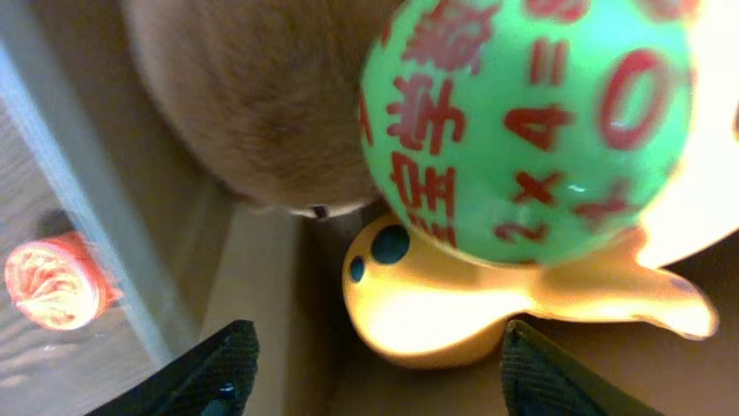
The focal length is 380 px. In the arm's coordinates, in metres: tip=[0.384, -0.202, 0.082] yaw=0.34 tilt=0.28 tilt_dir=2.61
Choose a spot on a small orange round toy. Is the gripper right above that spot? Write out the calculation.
Small orange round toy: at (52, 283)
Where the gripper would land: (380, 304)
Gap right in the image ≈ -0.183 m
Gap up in the image ≈ -0.033 m, after correcting for the viewing angle (in raw pixels, the point is above the landing spot)
Image right, in the arm's axes = (cos(yaw), sin(yaw)) = (cos(0.34), sin(0.34)) = (0.943, 0.333)
Image up, in the arm's axes = (-sin(yaw), cos(yaw)) = (-0.333, 0.943)
Move = gap right × image right + gap up × image up = -0.183 × (0.943, 0.333) + (-0.033) × (-0.333, 0.943) = (-0.162, -0.092) m
New position = tip + move = (0.384, -0.202) + (-0.162, -0.092) = (0.222, -0.294) m
Length of the move = √((-0.162)² + (-0.092)²) = 0.186 m
Lined up (within 0.02 m)? 0.186 ≥ 0.02, so no
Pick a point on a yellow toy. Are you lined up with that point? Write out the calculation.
Yellow toy: at (485, 312)
Where the gripper would land: (380, 304)
Gap right in the image ≈ 0.031 m
Gap up in the image ≈ 0.002 m
Image right, in the arm's axes = (cos(yaw), sin(yaw)) = (cos(0.34), sin(0.34)) = (0.943, 0.333)
Image up, in the arm's axes = (-sin(yaw), cos(yaw)) = (-0.333, 0.943)
Move = gap right × image right + gap up × image up = 0.031 × (0.943, 0.333) + 0.002 × (-0.333, 0.943) = (0.029, 0.012) m
New position = tip + move = (0.384, -0.202) + (0.029, 0.012) = (0.413, -0.190) m
Length of the move = √(0.029² + 0.012²) = 0.031 m
Lined up (within 0.02 m)? 0.031 ≥ 0.02, so no
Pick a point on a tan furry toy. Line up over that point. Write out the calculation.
Tan furry toy: at (255, 104)
Where the gripper would land: (380, 304)
Gap right in the image ≈ -0.027 m
Gap up in the image ≈ 0.058 m
Image right, in the arm's axes = (cos(yaw), sin(yaw)) = (cos(0.34), sin(0.34)) = (0.943, 0.333)
Image up, in the arm's axes = (-sin(yaw), cos(yaw)) = (-0.333, 0.943)
Move = gap right × image right + gap up × image up = -0.027 × (0.943, 0.333) + 0.058 × (-0.333, 0.943) = (-0.045, 0.046) m
New position = tip + move = (0.384, -0.202) + (-0.045, 0.046) = (0.339, -0.156) m
Length of the move = √((-0.045)² + 0.046²) = 0.064 m
Already lined up (within 0.02 m)? 0.064 ≥ 0.02, so no
